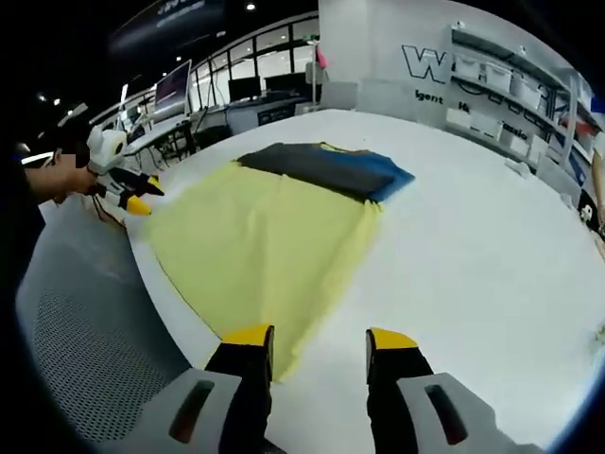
Operator: closer to camera: the garment seen at <326, 168> or the yellow template seen at <255, 237>?
Robot: The yellow template is nearer.
Operator: Let me know the depth of the spot at pixel <333, 276>.
Robot: Somewhere near 0.186 meters.
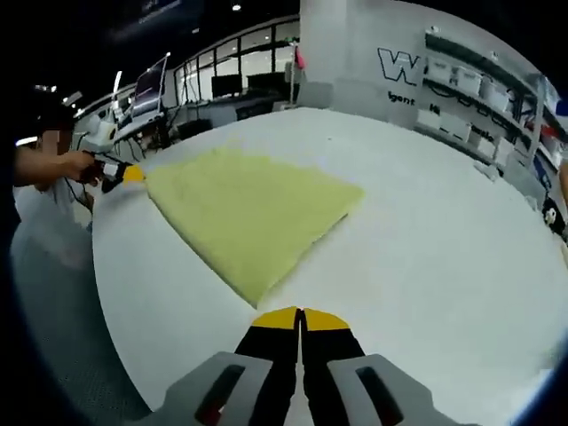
Operator: closer to camera: the tabletop seen at <426, 231> or the spot at pixel <354, 262>?
Robot: The spot at pixel <354, 262> is nearer.
Operator: Let me know the depth of the spot at pixel <243, 328>.
Robot: Somewhere near 0.130 meters.
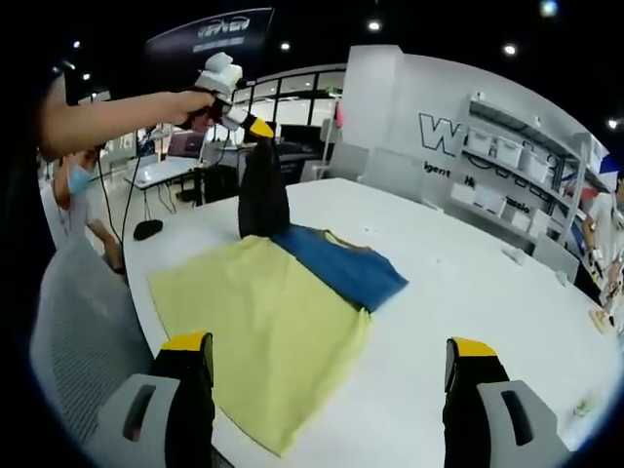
Operator: closer to camera: the spot at pixel <260, 103> or the white table seen at <468, 284>?
Robot: The white table seen at <468, 284> is nearer.
Operator: Let me know the depth of the spot at pixel <179, 270>.
Robot: Somewhere near 0.329 meters.
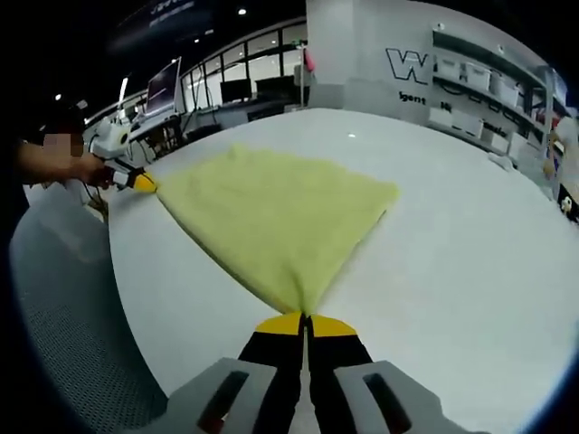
Operator: closer to camera: the spot at pixel <406, 322> or the bench seen at <452, 235>?
Robot: The spot at pixel <406, 322> is nearer.
Operator: Let me know the depth of the spot at pixel <356, 99>.
Robot: Somewhere near 2.040 meters.
